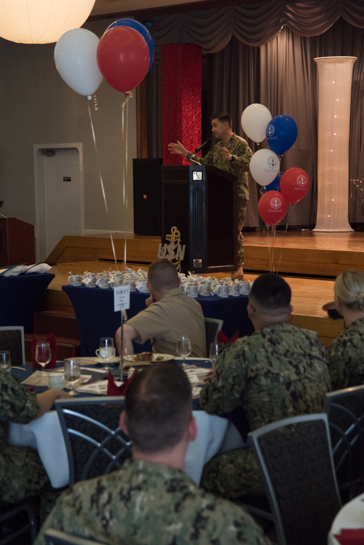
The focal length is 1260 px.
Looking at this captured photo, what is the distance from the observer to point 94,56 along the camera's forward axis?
8085mm

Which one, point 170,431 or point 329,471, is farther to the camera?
point 329,471

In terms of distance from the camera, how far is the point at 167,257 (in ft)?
35.8

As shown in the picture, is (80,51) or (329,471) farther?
(80,51)

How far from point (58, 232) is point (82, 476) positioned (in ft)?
54.6

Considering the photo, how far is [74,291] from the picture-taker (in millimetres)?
9774

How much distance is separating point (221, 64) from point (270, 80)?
2.59ft

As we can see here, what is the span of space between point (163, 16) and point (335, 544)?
15.3m

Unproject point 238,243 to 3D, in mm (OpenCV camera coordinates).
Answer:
(534, -280, 11934)

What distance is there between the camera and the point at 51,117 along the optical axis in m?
20.1

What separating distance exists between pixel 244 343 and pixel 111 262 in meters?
11.5

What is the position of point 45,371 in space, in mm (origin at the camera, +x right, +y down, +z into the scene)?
(-612, 443, 5625)

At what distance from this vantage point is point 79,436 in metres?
4.09

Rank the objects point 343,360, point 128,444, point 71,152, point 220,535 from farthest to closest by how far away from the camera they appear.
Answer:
point 71,152 > point 343,360 > point 128,444 > point 220,535

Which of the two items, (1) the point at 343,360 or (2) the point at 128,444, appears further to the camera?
(1) the point at 343,360

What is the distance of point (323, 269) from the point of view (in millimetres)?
12710

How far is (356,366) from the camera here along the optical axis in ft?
16.2

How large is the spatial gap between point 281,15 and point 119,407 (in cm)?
1212

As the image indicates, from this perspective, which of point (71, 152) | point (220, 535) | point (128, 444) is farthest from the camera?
point (71, 152)

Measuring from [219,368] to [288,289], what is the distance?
48 centimetres

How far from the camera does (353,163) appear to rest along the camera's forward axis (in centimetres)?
1853

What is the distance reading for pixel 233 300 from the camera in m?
8.88

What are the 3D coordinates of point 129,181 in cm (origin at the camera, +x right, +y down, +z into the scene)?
(-79, -138, 1897)
